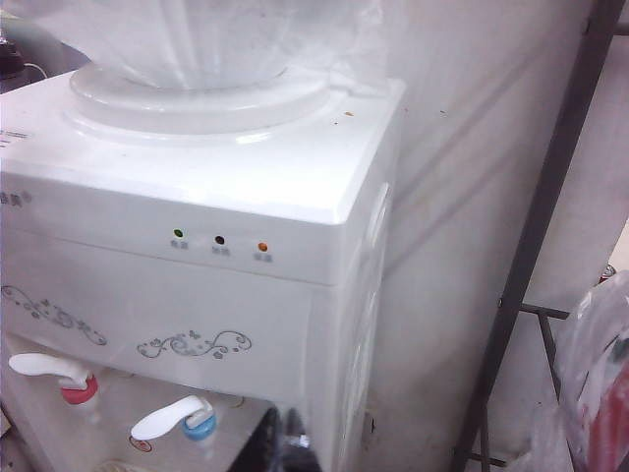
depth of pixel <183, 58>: 26.7 cm
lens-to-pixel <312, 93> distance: 31.9 cm
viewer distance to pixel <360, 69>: 36.0 cm
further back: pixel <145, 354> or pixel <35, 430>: pixel <35, 430>
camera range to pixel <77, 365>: 34.3 cm
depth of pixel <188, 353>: 29.2 cm
